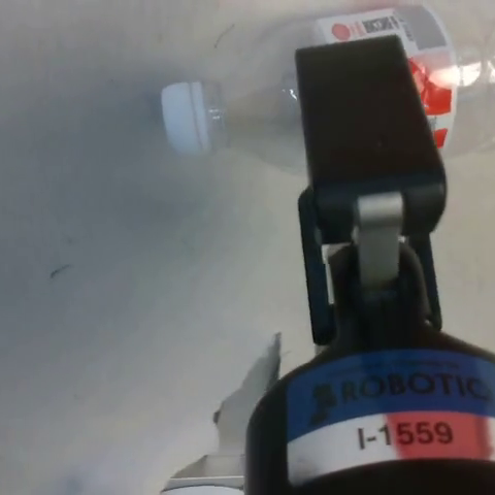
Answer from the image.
Question: How wide is the white cap at (183, 98), so I know how far to open the claw, in millimeters? Answer in a sentence.
Answer: My estimate is 19 mm.

Question: Report the longest visible dimension of the white cap at (183, 98). [millimeters] Tell me briefly.
Answer: Somewhere around 31 mm.

